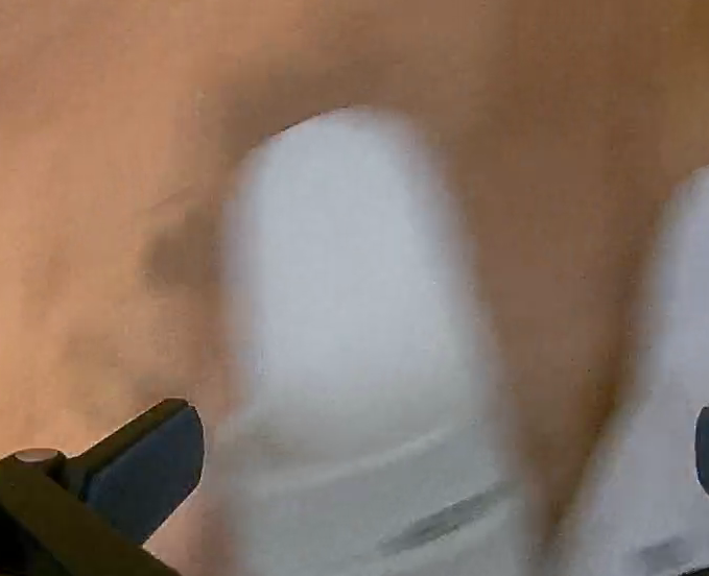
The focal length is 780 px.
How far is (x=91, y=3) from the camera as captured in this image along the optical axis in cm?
34.1

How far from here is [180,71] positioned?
0.328m

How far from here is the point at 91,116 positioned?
32.8cm

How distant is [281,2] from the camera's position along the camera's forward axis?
0.331m

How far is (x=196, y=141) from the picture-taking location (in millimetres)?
320

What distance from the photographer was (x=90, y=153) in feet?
1.065
